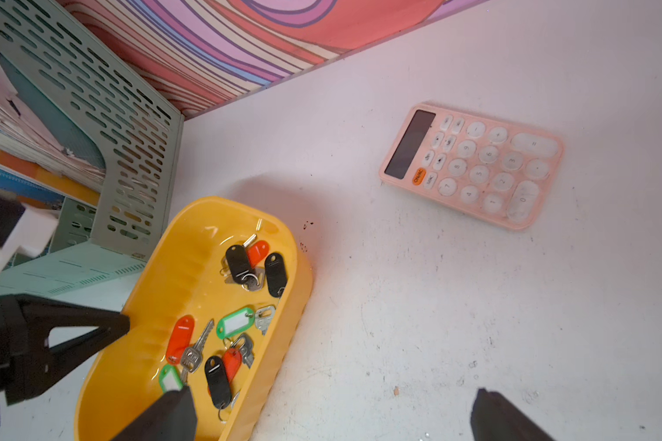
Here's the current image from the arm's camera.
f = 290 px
If the image were mirrored left to right before planning, on which side, left or right, would the calculator appear?
Answer: left
Is there more horizontal room between the calculator and the left edge of the photo than between it and the right edge?
Answer: yes
